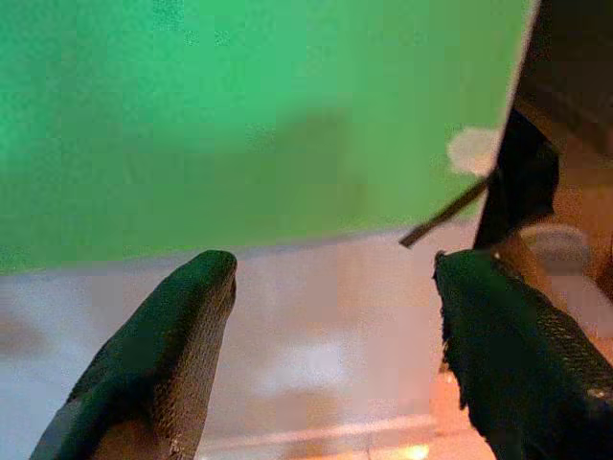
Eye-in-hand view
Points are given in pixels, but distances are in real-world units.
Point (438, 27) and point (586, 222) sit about seventy-nine centimetres from each other.
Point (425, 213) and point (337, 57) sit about seventeen centimetres from each other.
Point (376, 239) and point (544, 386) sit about thirty-three centimetres from each other.
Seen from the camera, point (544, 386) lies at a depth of six centimetres.
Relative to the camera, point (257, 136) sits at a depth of thirty-one centimetres.
